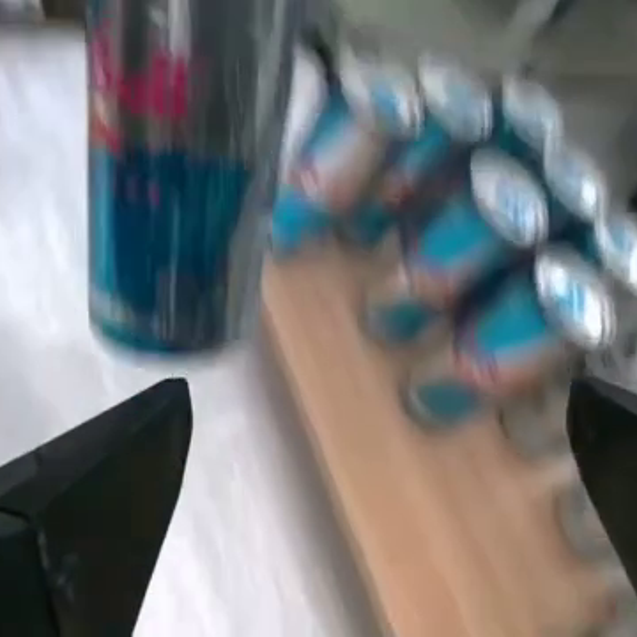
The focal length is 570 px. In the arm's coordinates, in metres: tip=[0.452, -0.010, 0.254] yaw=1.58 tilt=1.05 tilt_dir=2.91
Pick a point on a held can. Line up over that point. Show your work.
Held can: pixel (181, 177)
Going straight down, the gripper lands at: (161, 621)
Gap right in the image ~ -0.046 m, after correcting for the viewing angle (in raw pixels, the point is right of the landing spot)
Gap up in the image ~ 0.072 m
Image right, in the arm's axes = (cos(yaw), sin(yaw)) = (cos(1.58), sin(1.58)) = (-0.009, 1.000)
Image up, in the arm's axes = (-sin(yaw), cos(yaw)) = (-1.000, -0.009)
Move = gap right * image right + gap up * image up = -0.046 * (-0.009, 1.000) + 0.072 * (-1.000, -0.009) = (-0.072, -0.047) m
New position = tip + move = (0.452, -0.010) + (-0.072, -0.047) = (0.380, -0.057) m
Distance to move = sqrt((-0.072)**2 + (-0.047)**2) = 0.086 m
Lined up to begin with (within 0.02 m)? 0.086 >= 0.02, so no
